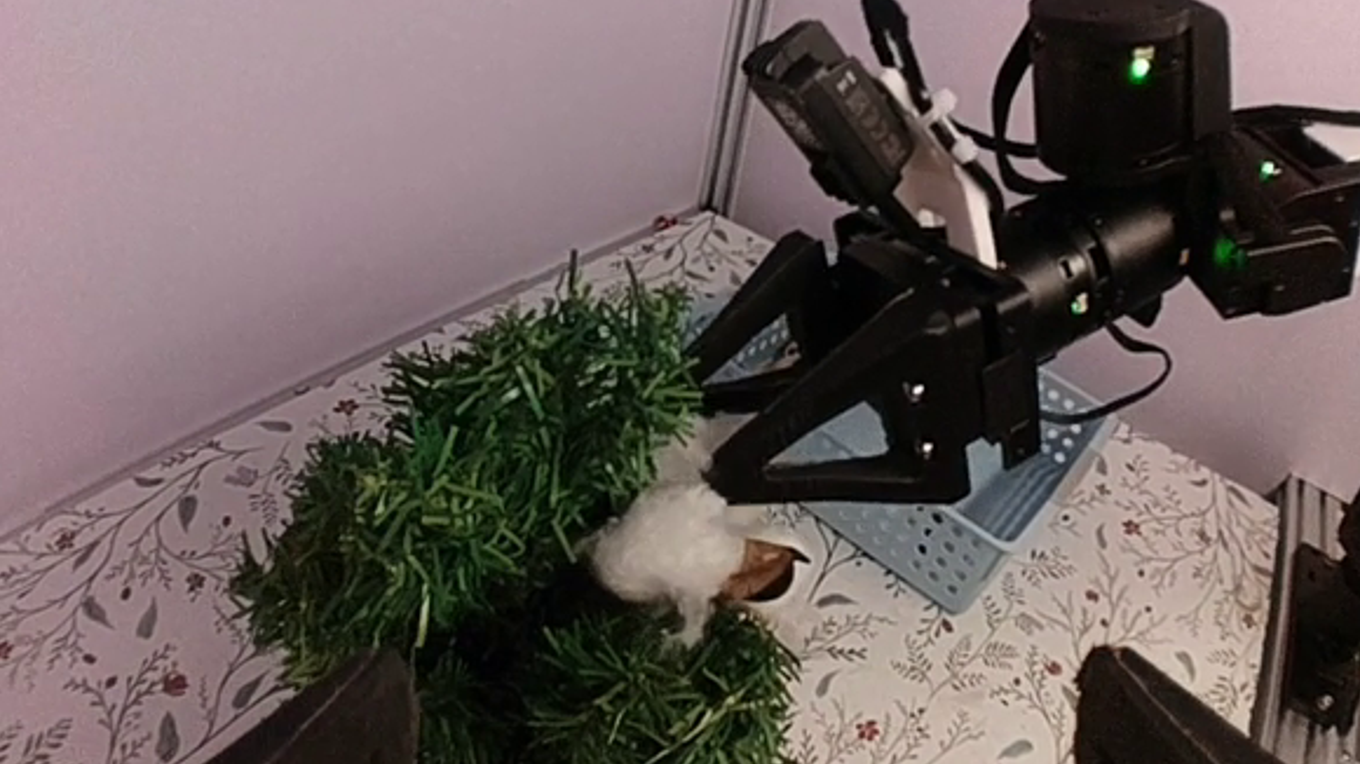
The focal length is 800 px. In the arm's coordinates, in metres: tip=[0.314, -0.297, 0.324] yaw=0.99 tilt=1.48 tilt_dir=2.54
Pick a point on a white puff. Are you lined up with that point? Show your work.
White puff: at (667, 547)
Where the gripper would land if lowered straight down: below the picture
Gap right in the picture ≈ -0.006 m
Gap up in the picture ≈ 0.086 m
Picture right, in the arm's axes = (cos(yaw), sin(yaw)) = (cos(0.99), sin(0.99)) = (0.549, 0.836)
Picture up, in the arm's axes = (-sin(yaw), cos(yaw)) = (-0.836, 0.549)
Move = gap right × picture right + gap up × picture up = -0.006 × (0.549, 0.836) + 0.086 × (-0.836, 0.549) = (-0.075, 0.042) m
Goal = tip + move = (0.314, -0.297) + (-0.075, 0.042) = (0.239, -0.255) m
Distance to move = √((-0.075)² + 0.042²) = 0.086 m
Lined up (within 0.02 m)? 0.086 ≥ 0.02, so no
